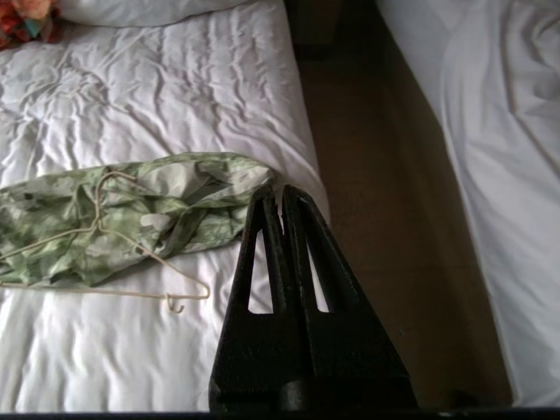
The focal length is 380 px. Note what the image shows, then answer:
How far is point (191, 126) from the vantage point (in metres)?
0.832

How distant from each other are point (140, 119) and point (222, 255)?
0.391m

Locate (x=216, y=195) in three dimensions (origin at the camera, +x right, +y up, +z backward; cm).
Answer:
(-12.1, 2.6, -69.5)

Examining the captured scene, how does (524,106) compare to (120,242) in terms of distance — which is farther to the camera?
(524,106)

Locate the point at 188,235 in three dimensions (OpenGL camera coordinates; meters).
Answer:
(-0.164, -0.045, -0.654)

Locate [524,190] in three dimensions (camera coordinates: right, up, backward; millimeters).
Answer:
(585, 47, -941)

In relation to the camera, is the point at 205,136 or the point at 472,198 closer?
the point at 205,136

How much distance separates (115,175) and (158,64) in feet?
1.335

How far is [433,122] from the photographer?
1554 millimetres

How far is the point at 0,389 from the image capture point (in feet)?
1.653

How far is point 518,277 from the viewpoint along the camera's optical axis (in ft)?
3.093

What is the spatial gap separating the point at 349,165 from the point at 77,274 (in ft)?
4.421

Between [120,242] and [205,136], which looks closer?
[120,242]

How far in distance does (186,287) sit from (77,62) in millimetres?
680

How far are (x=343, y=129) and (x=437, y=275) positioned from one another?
2.619 ft

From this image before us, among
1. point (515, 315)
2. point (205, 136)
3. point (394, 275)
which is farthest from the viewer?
point (394, 275)

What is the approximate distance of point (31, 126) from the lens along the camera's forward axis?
0.778m

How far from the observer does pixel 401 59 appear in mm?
1748

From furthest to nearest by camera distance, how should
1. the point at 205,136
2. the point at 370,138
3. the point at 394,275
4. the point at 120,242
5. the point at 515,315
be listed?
the point at 370,138
the point at 394,275
the point at 515,315
the point at 205,136
the point at 120,242

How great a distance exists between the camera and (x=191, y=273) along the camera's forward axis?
643mm

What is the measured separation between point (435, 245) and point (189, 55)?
3.887 ft

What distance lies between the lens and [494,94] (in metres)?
1.042

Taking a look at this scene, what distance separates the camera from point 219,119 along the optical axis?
2.808ft
